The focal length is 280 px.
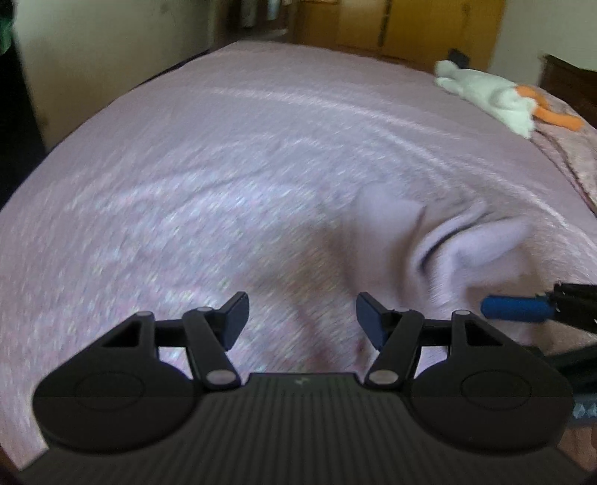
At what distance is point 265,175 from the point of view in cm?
35.0

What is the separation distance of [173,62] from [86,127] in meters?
2.06

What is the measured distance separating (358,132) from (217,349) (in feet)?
1.58

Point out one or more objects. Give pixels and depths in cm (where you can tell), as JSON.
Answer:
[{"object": "white soft toy", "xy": [488, 99], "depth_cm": 85.7}, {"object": "small pale lilac knitted garment", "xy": [440, 246]}, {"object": "bedspread", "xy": [194, 180], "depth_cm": 32.9}]

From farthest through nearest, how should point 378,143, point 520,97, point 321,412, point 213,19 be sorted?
1. point 213,19
2. point 520,97
3. point 378,143
4. point 321,412

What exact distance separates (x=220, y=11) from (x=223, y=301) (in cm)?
299.9

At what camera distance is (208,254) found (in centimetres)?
25.8

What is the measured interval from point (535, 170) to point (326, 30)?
8.095 ft

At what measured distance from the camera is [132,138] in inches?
15.29

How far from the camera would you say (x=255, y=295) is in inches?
9.25

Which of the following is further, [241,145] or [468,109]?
[468,109]

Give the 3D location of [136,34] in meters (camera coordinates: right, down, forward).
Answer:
(-1.224, -1.435, 1.371)

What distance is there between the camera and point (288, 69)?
0.77 m

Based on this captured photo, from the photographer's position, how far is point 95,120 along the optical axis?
1.424ft

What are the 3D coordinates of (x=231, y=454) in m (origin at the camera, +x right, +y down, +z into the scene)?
(-0.013, 0.040, 0.037)

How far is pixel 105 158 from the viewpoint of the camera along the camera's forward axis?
345 mm

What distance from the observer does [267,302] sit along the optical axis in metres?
0.23

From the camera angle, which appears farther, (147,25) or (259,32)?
(259,32)
